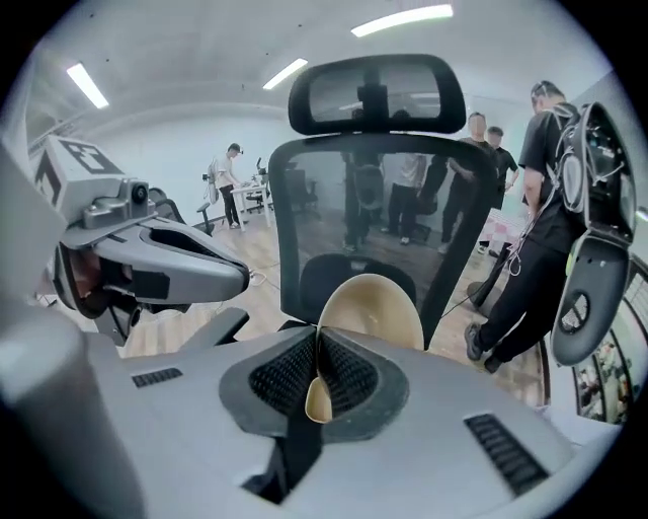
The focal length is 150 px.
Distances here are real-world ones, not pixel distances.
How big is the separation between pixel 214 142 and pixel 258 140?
127.9cm

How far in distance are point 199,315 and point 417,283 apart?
165.5 cm

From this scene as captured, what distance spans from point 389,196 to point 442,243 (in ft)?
0.51

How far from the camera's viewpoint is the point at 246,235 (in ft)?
8.95

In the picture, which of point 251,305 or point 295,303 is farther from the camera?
point 251,305

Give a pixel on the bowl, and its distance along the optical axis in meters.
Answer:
(370, 310), 0.141 meters

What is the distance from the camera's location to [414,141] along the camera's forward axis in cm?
24.3

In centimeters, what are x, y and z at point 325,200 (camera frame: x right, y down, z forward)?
(1.6, -14.0, 36.5)

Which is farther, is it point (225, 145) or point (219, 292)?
point (225, 145)

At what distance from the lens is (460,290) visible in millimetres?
1193

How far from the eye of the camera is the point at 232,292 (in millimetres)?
110

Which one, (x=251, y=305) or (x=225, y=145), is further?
(x=225, y=145)

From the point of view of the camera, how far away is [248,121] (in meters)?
3.28

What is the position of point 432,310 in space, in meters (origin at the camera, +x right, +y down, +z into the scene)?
(0.285, 0.135, 0.322)

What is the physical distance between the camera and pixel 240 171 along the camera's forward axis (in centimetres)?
372.7

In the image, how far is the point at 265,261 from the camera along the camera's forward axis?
1929 millimetres

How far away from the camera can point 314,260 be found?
0.42 meters

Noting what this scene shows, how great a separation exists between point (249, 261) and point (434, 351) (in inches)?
84.06
